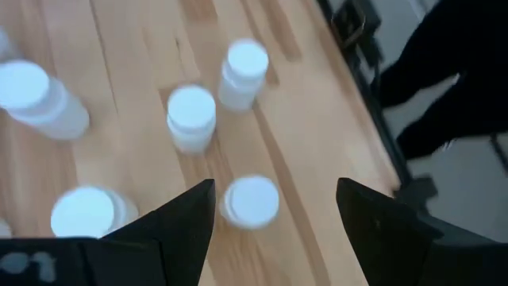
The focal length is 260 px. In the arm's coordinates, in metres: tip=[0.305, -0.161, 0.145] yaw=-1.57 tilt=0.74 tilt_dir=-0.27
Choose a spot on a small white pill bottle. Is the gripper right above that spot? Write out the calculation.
Small white pill bottle: at (191, 118)
Spot straight below the gripper: (244, 211)
Gap right in the image ≈ -0.042 m
Gap up in the image ≈ 0.066 m
Image right, in the arm's axes = (cos(yaw), sin(yaw)) = (cos(-1.57), sin(-1.57)) = (0.001, -1.000)
Image up, in the arm's axes = (-sin(yaw), cos(yaw)) = (1.000, 0.001)
Move = gap right * image right + gap up * image up = -0.042 * (0.001, -1.000) + 0.066 * (1.000, 0.001) = (0.066, 0.042) m
Goal = tip + move = (0.305, -0.161) + (0.066, 0.042) = (0.371, -0.119) m
Length of the move = sqrt(0.066^2 + 0.042^2) = 0.078 m
Lined up (within 0.02 m)? 0.078 >= 0.02, so no
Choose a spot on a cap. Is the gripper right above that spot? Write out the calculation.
Cap: at (83, 209)
Spot straight below the gripper: (244, 211)
Gap right in the image ≈ -0.102 m
Gap up in the image ≈ -0.001 m
Image right, in the arm's axes = (cos(yaw), sin(yaw)) = (cos(-1.57), sin(-1.57)) = (0.001, -1.000)
Image up, in the arm's axes = (-sin(yaw), cos(yaw)) = (1.000, 0.001)
Move = gap right * image right + gap up * image up = -0.102 * (0.001, -1.000) + (-0.001) * (1.000, 0.001) = (-0.001, 0.102) m
Goal = tip + move = (0.305, -0.161) + (-0.001, 0.102) = (0.304, -0.059) m
Length of the move = sqrt((-0.001)^2 + 0.102^2) = 0.102 m
Lined up (within 0.02 m)? 0.102 >= 0.02, so no
